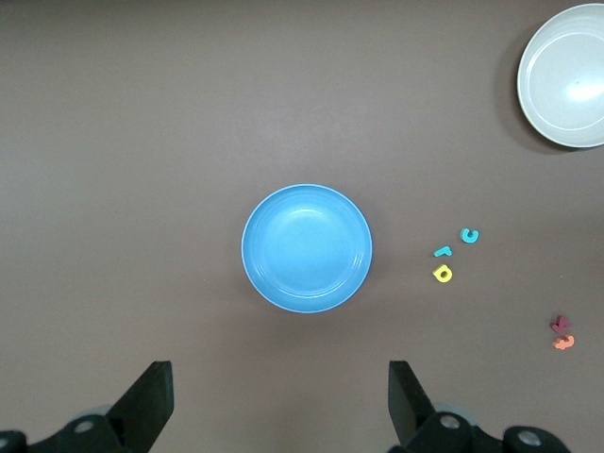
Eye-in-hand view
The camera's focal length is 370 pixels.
**How much further along its pointing direction must the tool tip go to reach the level of the blue plate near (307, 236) in centimetres? A rough figure will do. Don't use digits.**
forty-one centimetres

**how do i move the hand so it points straight at the blue plate, left/right and up/down
(Unit: centimetres) A rough figure will do. Don't use digits.**
right by one centimetre, then up by two centimetres

